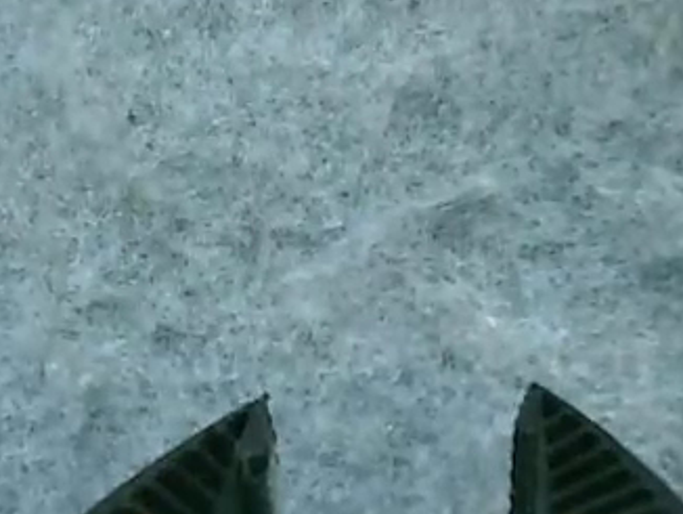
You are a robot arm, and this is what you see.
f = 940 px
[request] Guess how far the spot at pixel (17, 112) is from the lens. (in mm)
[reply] 150 mm
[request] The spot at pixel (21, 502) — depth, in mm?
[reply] 142 mm
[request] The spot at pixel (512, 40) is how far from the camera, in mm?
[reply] 140 mm
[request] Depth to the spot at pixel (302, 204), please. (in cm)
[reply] 14.1 cm
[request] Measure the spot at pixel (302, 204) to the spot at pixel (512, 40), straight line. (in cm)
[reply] 3.9 cm
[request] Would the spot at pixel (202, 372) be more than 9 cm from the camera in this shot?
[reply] yes
